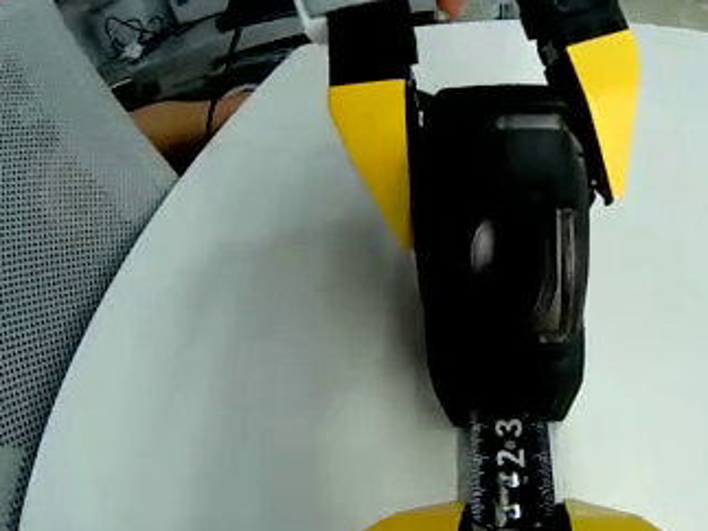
Which is farther out, the surface at (235, 455) or the case seen at (503, 264)? Answer in a sentence.
The surface at (235, 455) is deeper.
Is the surface at (573, 172) more in the foreground than the surface at (130, 218)?
yep
Find the depth of the surface at (314, 106). Tell me briefly.
Roughly 356 mm from the viewpoint.
